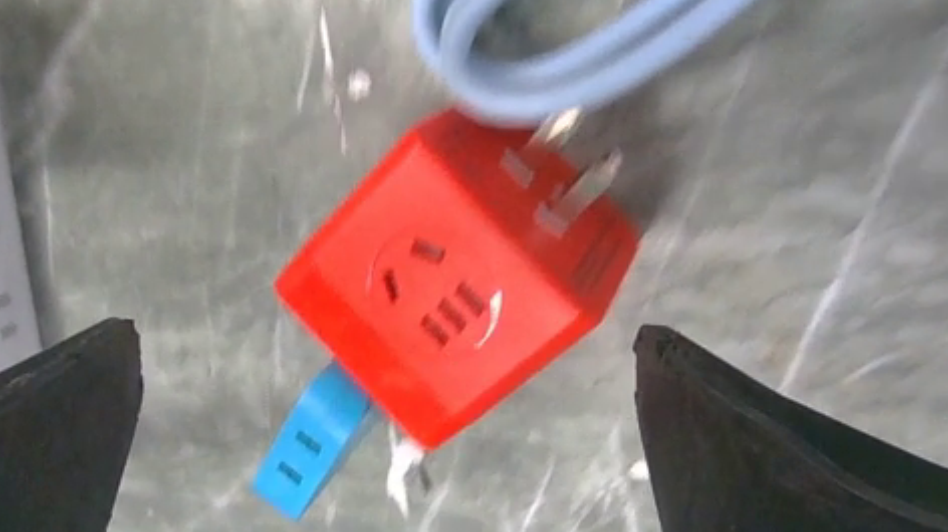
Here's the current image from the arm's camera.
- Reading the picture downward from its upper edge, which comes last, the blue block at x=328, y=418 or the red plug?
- the blue block
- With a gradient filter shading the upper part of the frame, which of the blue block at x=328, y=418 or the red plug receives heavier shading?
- the red plug
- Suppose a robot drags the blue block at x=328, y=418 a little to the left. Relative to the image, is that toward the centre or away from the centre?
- away from the centre
